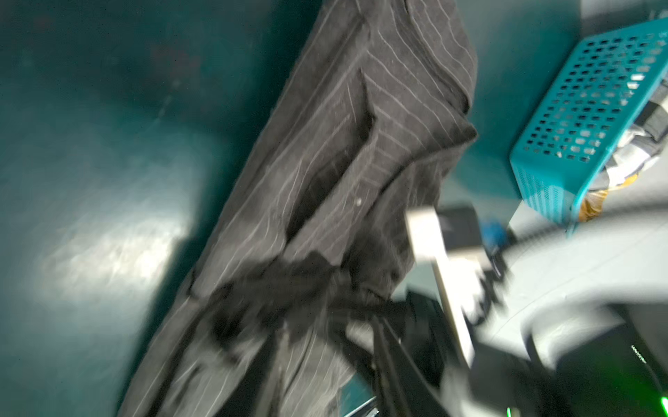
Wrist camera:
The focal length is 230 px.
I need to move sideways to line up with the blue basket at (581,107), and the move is 33.1cm right.
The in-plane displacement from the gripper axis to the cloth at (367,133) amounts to 2.6cm right and 5.6cm up.
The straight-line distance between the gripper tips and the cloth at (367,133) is 11.8cm.
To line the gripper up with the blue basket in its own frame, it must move 5.6cm up.
